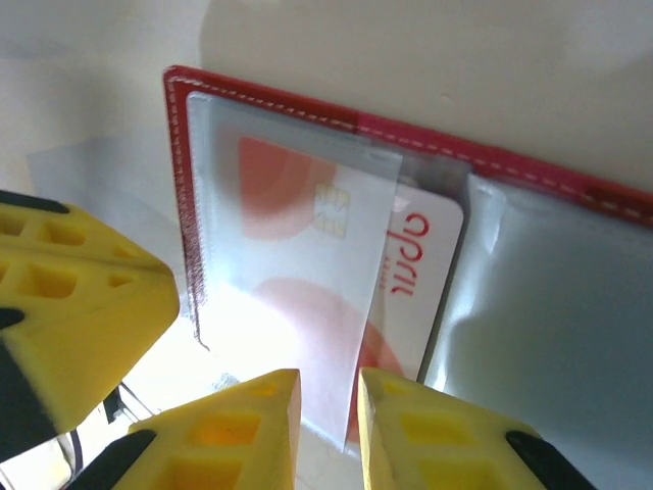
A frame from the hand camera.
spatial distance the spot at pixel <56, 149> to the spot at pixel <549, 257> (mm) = 205
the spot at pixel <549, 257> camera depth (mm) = 66
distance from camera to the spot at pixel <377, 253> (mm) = 85
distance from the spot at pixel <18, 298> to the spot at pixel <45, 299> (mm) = 5
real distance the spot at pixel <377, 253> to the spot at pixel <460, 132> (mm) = 29
